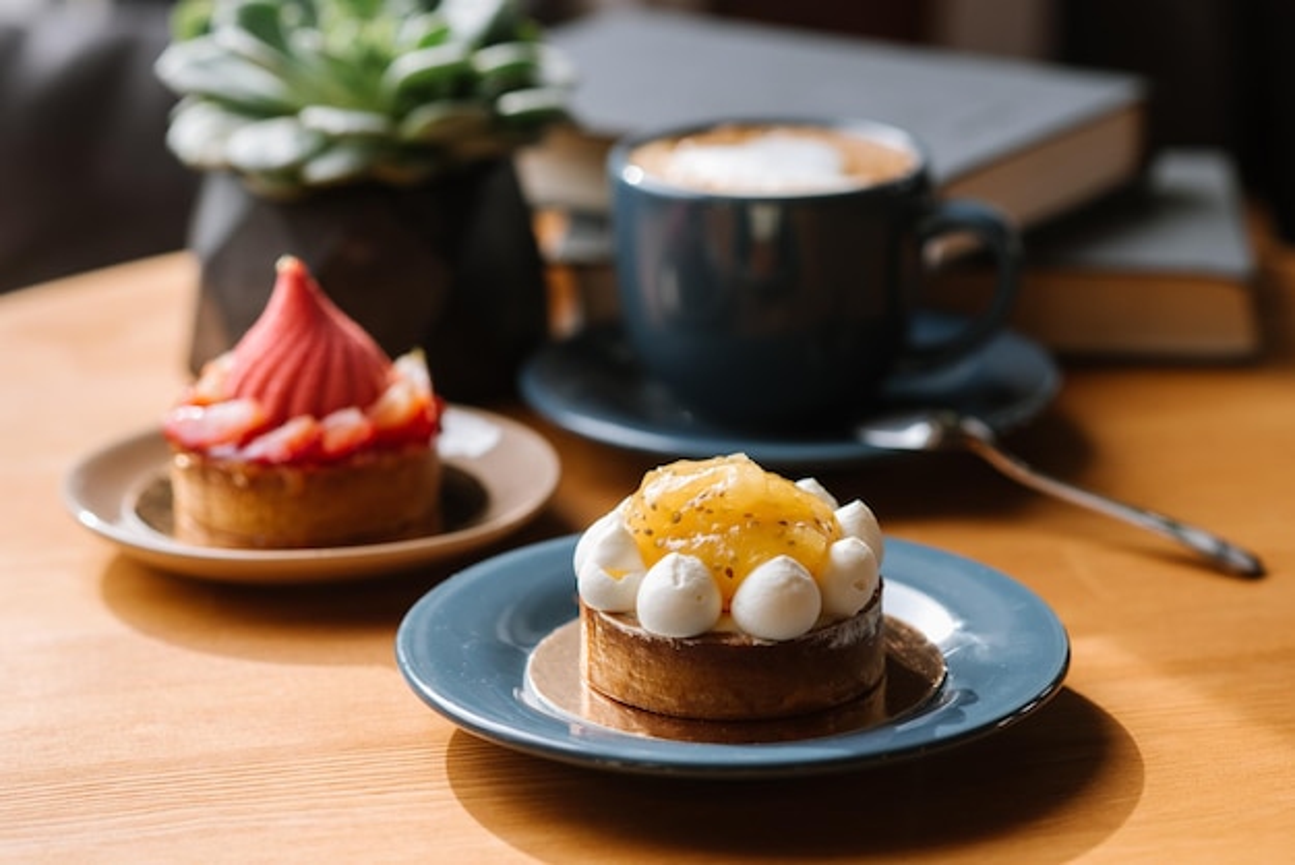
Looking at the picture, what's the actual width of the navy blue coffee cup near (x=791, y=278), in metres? Approximately 0.117 metres.
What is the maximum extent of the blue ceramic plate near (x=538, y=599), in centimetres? Around 15.6 centimetres long.
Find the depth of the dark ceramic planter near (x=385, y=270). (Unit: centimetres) Around 90.0 centimetres.
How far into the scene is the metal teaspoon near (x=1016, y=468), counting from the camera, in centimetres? The depth is 82.9 centimetres.
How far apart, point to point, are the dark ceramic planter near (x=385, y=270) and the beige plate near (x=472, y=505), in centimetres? roughly 12.0 centimetres
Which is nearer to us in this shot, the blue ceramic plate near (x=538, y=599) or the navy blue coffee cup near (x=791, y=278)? I'd say the blue ceramic plate.
